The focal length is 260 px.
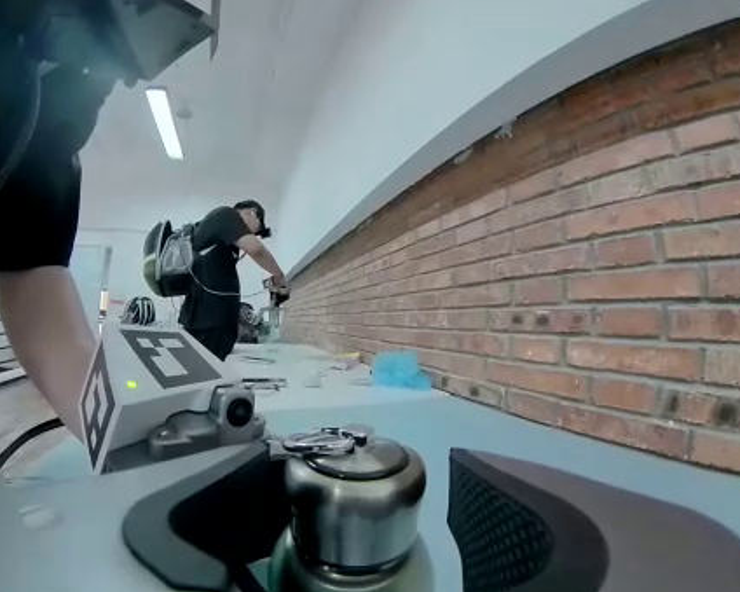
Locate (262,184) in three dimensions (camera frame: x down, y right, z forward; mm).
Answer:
(-1707, -1584, 3703)

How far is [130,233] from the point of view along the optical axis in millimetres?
2798

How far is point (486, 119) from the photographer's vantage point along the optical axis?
52.7 cm

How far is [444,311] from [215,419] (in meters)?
0.662

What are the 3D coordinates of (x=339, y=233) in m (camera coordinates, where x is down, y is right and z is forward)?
(-0.329, -0.157, 1.368)

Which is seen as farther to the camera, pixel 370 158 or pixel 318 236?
pixel 318 236

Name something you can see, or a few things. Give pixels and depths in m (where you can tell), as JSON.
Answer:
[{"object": "lid", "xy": [353, 502], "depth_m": 0.063}, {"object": "brick wall", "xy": [711, 292]}]

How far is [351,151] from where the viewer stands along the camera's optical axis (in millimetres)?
1131

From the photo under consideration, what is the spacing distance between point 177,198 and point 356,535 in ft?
14.212

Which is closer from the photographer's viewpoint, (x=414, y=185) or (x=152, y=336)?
(x=152, y=336)

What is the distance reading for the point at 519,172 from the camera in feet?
1.752

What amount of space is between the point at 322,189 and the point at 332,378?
1.184 metres

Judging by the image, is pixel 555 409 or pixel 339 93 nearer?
pixel 555 409

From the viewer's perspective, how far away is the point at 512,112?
1.611 feet

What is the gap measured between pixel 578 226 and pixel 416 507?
53.7cm

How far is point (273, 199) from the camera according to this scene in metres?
4.004

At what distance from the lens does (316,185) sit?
5.498 feet

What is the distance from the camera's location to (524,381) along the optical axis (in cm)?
47.5
